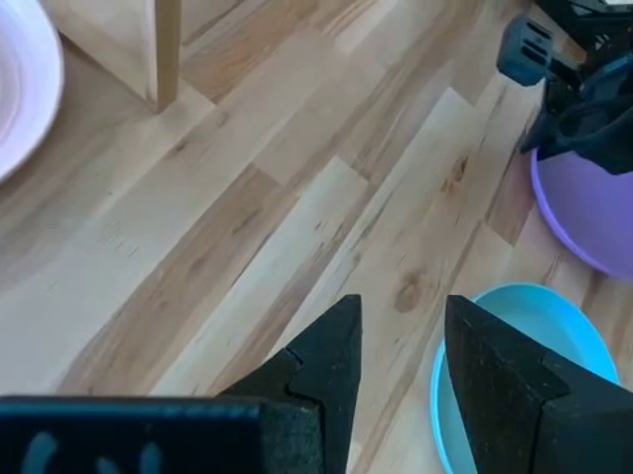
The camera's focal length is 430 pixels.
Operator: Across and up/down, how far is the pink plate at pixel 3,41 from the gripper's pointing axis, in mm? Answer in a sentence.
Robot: Shift 232 mm to the left and 81 mm up.
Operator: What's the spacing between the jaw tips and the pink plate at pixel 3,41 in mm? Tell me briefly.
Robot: About 307 mm.
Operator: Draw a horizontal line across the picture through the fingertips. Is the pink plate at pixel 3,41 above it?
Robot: Yes.
